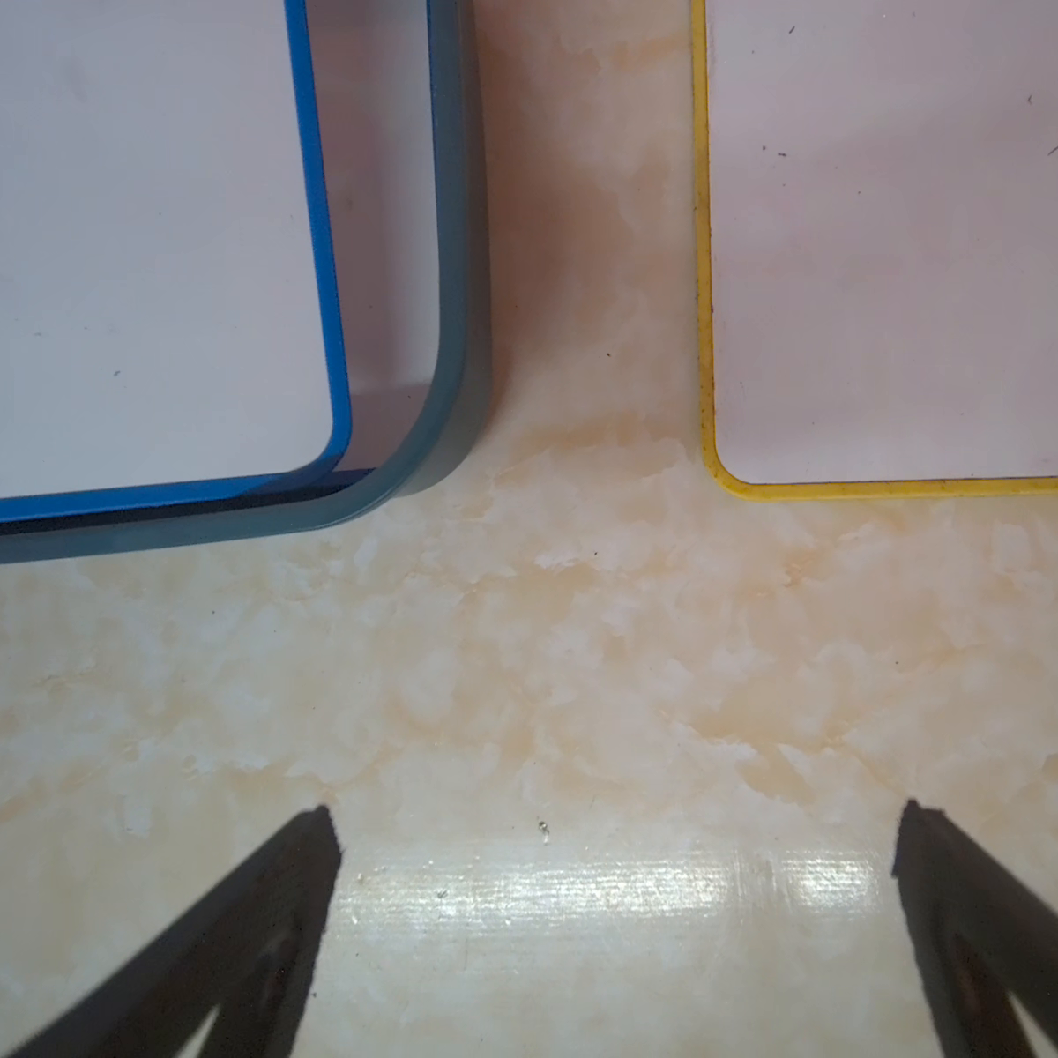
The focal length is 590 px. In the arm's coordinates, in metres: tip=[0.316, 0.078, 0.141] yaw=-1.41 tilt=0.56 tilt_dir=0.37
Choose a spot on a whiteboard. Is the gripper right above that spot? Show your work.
Whiteboard: pixel (1015, 262)
Where the gripper would land: (651, 690)
Gap right in the image ≈ 0.133 m
Gap up in the image ≈ 0.149 m
Image right, in the arm's axes = (cos(yaw), sin(yaw)) = (cos(-1.41), sin(-1.41)) = (0.160, -0.987)
Image up, in the arm's axes = (-sin(yaw), cos(yaw)) = (0.987, 0.160)
Move = gap right · image right + gap up · image up = 0.133 · (0.160, -0.987) + 0.149 · (0.987, 0.160) = (0.168, -0.107) m
Target = tip + move = (0.316, 0.078) + (0.168, -0.107) = (0.484, -0.029) m
Distance to move = √(0.168² + (-0.107)²) = 0.199 m
Lined up (within 0.02 m)? 0.199 ≥ 0.02, so no
